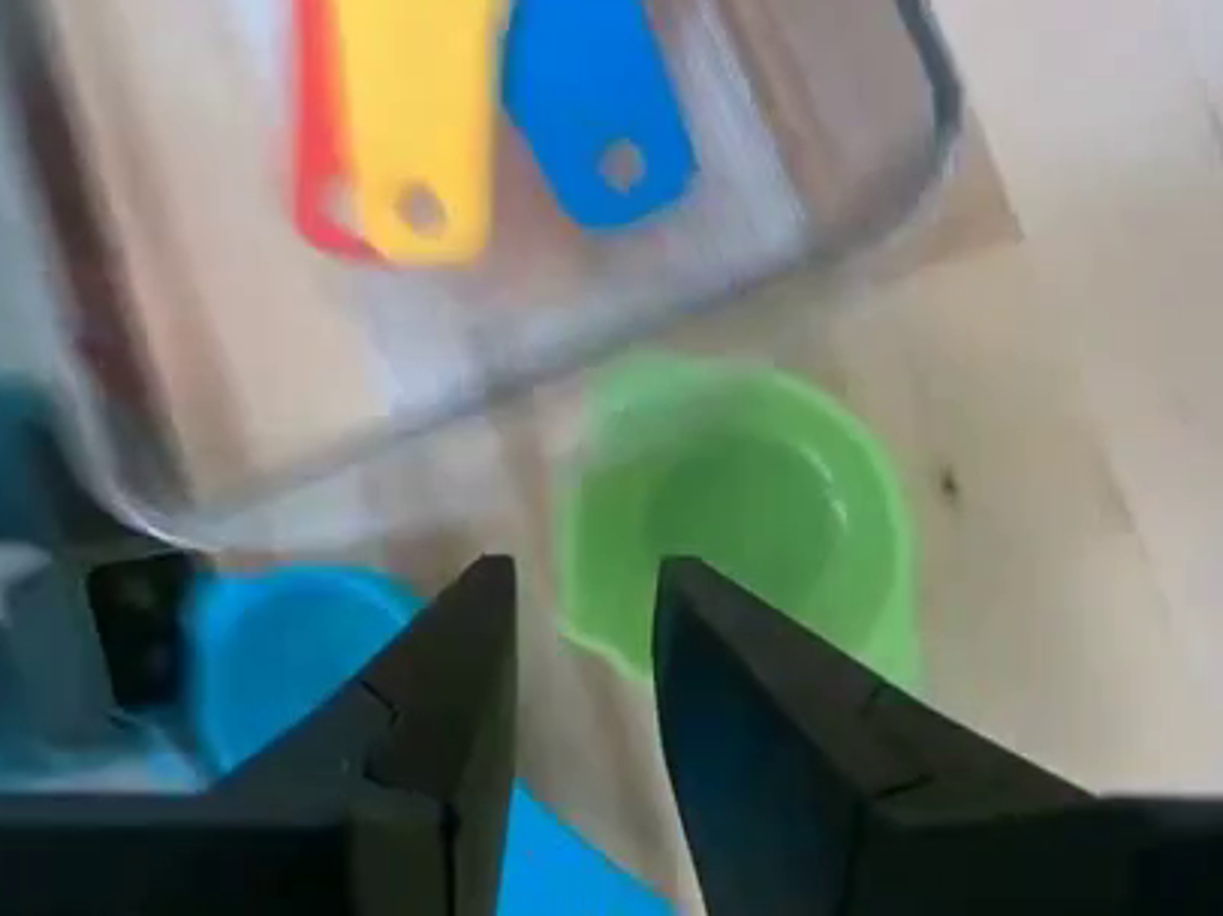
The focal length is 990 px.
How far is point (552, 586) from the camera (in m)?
0.25
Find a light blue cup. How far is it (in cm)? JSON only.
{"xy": [287, 628], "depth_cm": 24.5}
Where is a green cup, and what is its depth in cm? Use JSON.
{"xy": [736, 474], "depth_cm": 23.7}
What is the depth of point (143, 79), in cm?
28.2
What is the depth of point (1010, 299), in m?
0.22
